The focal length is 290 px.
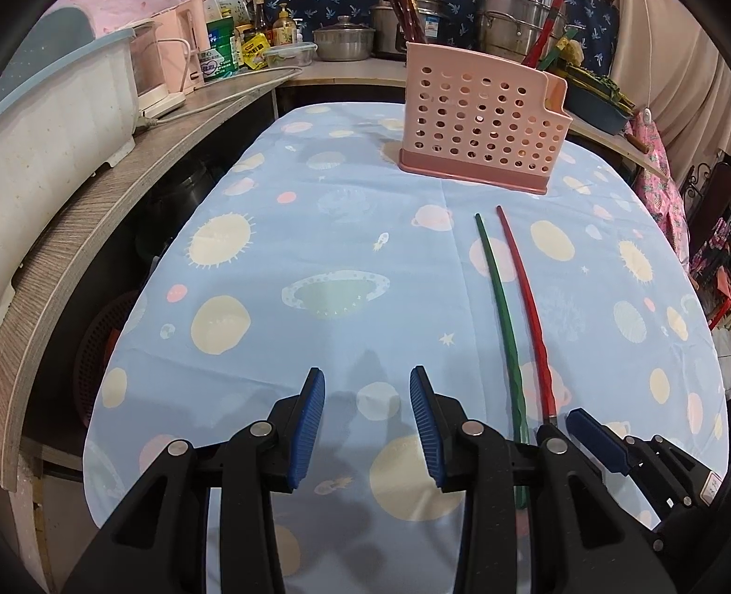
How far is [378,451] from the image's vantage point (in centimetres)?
14.0

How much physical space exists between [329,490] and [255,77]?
672 mm

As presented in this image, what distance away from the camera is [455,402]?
0.301ft

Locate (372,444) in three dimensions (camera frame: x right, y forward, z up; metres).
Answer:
(0.004, 0.142, -0.080)

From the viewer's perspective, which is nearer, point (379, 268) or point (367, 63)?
point (379, 268)

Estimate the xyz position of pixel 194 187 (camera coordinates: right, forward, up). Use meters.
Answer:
(-0.314, 0.432, 0.201)

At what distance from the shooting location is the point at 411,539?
109 millimetres

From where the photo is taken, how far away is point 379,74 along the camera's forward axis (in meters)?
0.505

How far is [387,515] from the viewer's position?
0.388 ft

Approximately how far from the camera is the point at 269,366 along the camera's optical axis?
167 millimetres

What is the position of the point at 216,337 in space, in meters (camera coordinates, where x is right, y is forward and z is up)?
(-0.102, 0.177, -0.028)

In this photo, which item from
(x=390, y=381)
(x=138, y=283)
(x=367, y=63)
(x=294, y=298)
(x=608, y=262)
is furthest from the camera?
(x=367, y=63)

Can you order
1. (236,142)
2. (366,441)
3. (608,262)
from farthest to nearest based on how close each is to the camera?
(236,142), (608,262), (366,441)

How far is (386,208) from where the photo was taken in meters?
0.253

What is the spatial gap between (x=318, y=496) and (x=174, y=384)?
0.387 feet

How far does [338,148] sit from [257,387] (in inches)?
11.62

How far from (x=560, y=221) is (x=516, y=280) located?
0.404ft

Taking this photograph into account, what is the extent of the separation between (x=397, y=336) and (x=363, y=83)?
56.4cm

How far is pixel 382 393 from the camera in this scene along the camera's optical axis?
159mm

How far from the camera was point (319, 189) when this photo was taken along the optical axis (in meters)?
0.271

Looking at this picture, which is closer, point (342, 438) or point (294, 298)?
point (342, 438)

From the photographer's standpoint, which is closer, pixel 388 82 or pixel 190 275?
pixel 190 275

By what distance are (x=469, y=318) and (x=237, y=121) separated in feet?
1.869
